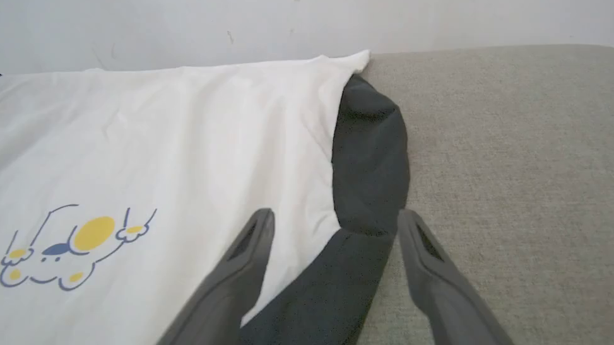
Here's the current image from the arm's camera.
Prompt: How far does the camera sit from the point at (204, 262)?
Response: about 0.162 meters

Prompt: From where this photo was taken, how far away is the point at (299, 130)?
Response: about 0.203 meters

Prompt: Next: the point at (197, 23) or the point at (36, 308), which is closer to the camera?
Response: the point at (36, 308)

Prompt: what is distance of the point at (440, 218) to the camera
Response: about 0.164 meters

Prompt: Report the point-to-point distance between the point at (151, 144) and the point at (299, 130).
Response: about 0.127 meters

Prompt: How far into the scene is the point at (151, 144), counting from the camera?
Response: about 0.254 meters

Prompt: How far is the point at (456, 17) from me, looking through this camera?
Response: about 0.473 meters

